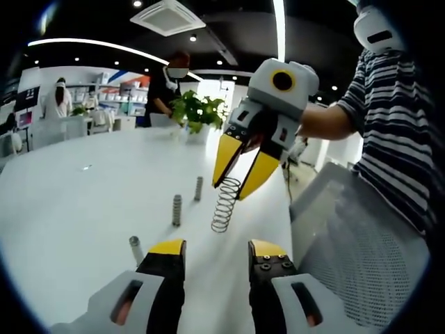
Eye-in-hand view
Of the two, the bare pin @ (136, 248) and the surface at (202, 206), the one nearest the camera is the bare pin @ (136, 248).
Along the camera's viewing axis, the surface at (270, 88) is 0.15 metres out.
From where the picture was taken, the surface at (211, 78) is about 5.00 metres away.
